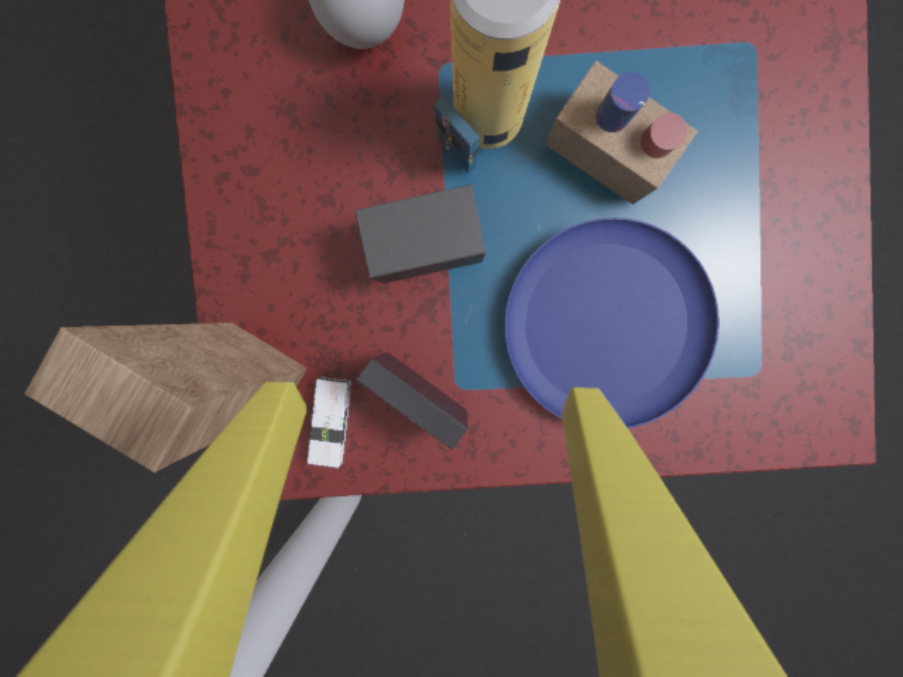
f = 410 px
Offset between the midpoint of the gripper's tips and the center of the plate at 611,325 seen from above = 12.3 cm
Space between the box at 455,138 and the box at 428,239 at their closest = 2.3 cm
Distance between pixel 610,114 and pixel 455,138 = 10.1 cm
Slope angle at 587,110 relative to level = 1 degree
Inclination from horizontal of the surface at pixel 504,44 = 88 degrees
